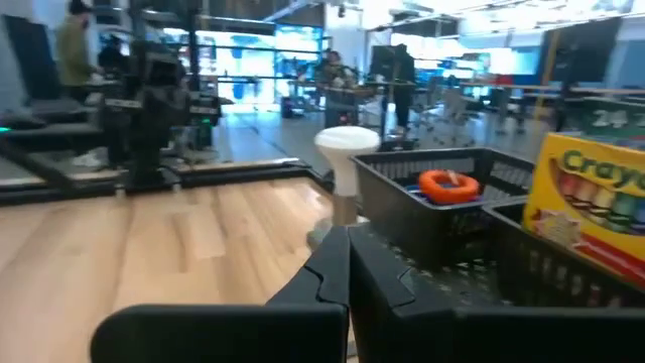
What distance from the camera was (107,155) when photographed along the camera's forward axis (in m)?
1.14

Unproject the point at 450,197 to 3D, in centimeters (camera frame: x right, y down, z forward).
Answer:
(9.4, 0.9, 23.2)

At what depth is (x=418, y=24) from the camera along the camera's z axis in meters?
4.90

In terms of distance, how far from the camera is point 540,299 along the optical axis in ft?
0.53

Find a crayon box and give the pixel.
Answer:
[604, 202]

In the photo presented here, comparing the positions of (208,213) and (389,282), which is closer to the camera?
(389,282)

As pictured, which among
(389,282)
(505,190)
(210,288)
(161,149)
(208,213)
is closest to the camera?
(389,282)

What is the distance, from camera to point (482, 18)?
182.85 inches

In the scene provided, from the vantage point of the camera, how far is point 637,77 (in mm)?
2702

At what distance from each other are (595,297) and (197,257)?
436 millimetres

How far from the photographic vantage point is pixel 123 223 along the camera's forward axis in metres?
0.55

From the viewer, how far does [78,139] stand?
3.684ft

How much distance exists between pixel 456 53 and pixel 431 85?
548 millimetres

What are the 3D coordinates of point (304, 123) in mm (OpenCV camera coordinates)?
(-233, -982, 5270)

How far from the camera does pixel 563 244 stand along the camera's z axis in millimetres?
156

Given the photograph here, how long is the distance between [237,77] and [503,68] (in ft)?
12.81

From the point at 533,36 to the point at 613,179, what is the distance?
5.57m

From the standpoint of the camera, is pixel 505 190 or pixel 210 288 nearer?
pixel 505 190
